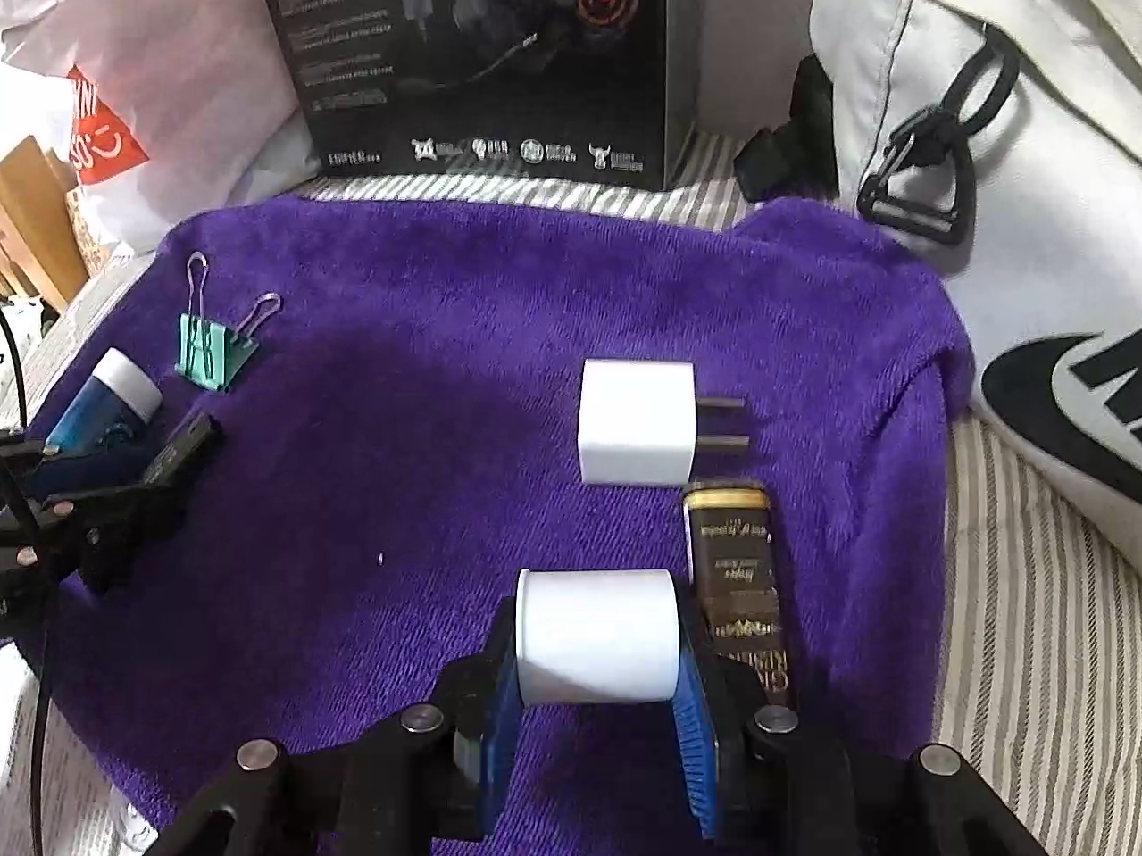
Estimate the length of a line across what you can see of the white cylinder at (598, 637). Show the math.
Actual size ~ 2.6 cm
Edge pixels: (598, 572), (598, 702)
Size in pixels = 702 - 572 = 130 px
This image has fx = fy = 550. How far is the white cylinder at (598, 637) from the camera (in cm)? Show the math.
Distance = focal length * actual size / size in pixels = 550 * 2.6 / 130 = 11.0 cm
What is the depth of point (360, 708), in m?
0.12
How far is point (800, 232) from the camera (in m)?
0.15
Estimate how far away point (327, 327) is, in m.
0.19
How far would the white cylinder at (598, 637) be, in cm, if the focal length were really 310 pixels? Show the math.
Distance = focal length * actual size / size in pixels = 310 * 2.6 / 130 = 6.2 cm
